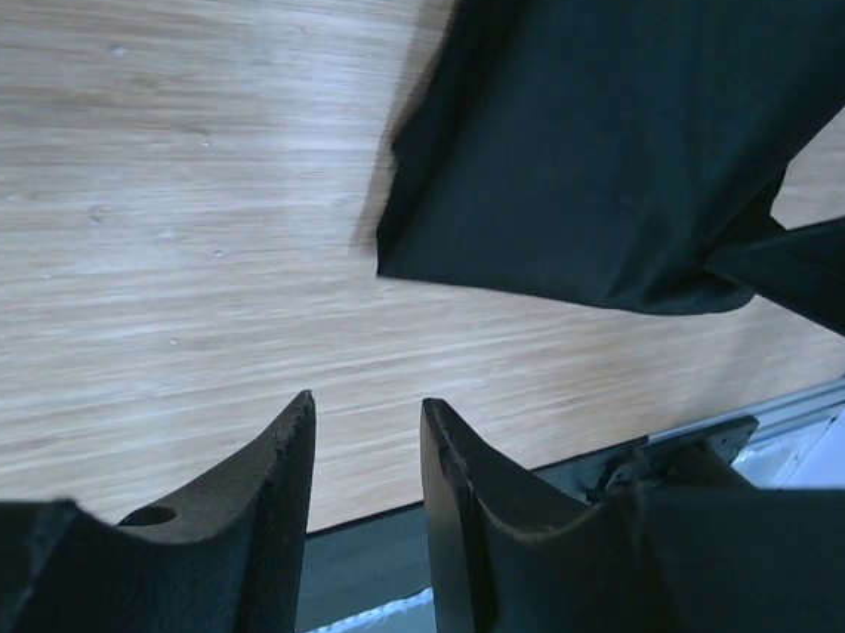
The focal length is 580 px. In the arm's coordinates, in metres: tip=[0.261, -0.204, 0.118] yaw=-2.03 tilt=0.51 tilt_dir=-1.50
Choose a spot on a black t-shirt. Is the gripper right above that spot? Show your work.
Black t-shirt: at (606, 141)
Spot straight below the gripper: (253, 238)
Offset right in the image ≈ 0.171 m
Offset up in the image ≈ 0.018 m
Image right, in the arm's axes = (cos(yaw), sin(yaw)) = (cos(-2.03), sin(-2.03)) = (-0.443, -0.896)
Image up, in the arm's axes = (-sin(yaw), cos(yaw)) = (0.896, -0.443)
Move = offset right × image right + offset up × image up = 0.171 × (-0.443, -0.896) + 0.018 × (0.896, -0.443) = (-0.060, -0.161) m
Target = tip + move = (0.261, -0.204) + (-0.060, -0.161) = (0.201, -0.365) m
Length of the move = √((-0.060)² + (-0.161)²) = 0.172 m
Lined up (within 0.02 m)? 0.172 ≥ 0.02, so no
